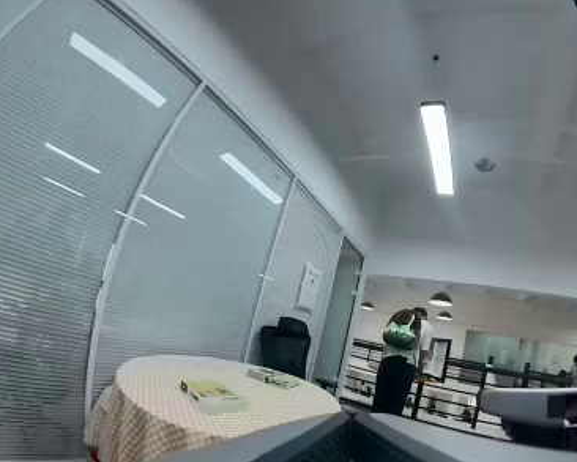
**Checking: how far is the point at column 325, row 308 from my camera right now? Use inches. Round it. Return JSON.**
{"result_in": 107}

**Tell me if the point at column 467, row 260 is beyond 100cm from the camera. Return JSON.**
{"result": true}

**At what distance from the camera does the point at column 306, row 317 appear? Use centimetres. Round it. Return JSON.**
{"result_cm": 241}

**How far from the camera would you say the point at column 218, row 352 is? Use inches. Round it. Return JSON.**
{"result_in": 62}

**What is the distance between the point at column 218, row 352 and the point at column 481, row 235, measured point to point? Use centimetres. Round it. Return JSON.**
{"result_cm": 357}

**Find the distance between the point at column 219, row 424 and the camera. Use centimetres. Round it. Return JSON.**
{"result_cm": 54}

